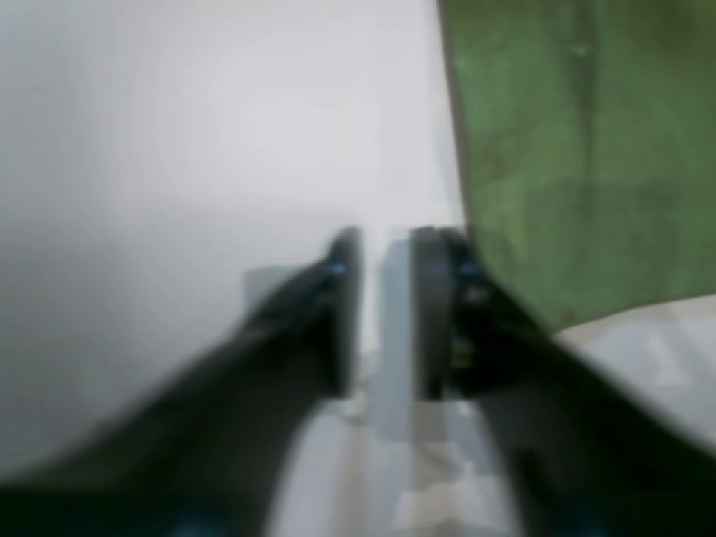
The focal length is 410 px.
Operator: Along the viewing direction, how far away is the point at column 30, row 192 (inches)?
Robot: 5.6 in
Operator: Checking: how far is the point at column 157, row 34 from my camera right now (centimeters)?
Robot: 12.8 cm
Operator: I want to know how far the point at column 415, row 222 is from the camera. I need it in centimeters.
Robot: 12.4 cm
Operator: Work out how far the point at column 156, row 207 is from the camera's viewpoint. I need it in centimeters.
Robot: 13.7 cm
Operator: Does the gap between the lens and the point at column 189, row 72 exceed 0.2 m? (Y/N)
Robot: N
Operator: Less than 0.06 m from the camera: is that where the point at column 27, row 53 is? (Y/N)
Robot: N
